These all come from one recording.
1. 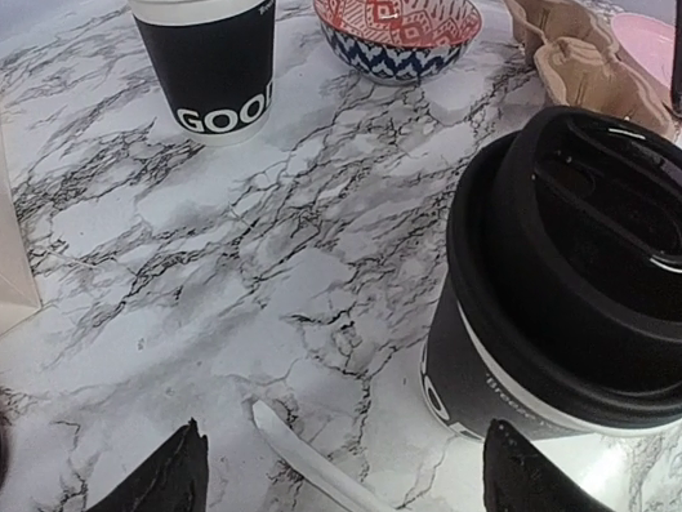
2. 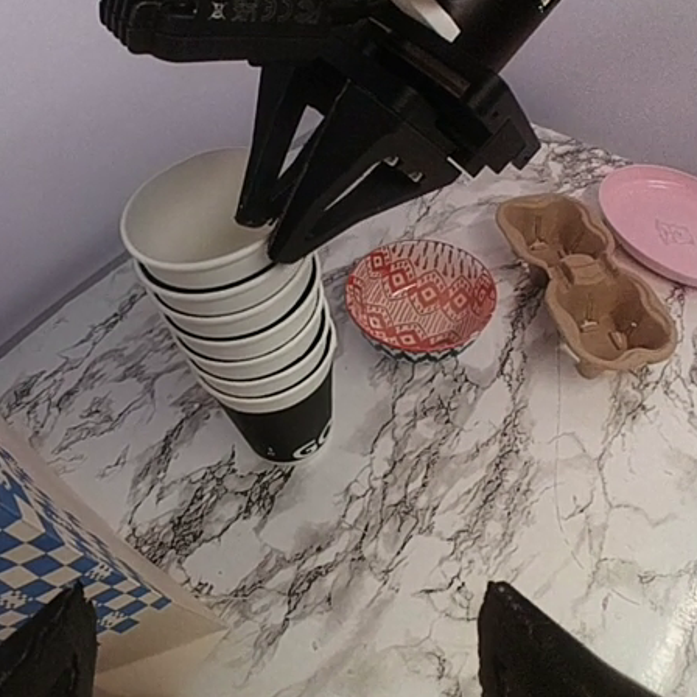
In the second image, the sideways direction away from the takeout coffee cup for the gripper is right.
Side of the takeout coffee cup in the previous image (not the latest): right.
